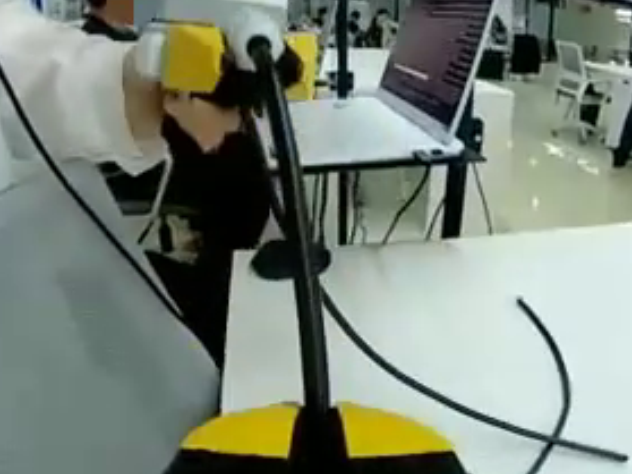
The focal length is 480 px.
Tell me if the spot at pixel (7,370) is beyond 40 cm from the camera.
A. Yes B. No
B
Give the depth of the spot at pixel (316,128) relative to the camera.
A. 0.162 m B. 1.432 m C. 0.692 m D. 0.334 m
C
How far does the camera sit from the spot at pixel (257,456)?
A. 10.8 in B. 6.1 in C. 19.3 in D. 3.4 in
D
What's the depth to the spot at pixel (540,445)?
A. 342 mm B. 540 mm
A
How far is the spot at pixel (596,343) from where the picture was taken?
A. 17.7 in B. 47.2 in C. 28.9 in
A
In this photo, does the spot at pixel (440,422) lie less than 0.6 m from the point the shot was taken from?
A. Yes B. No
A
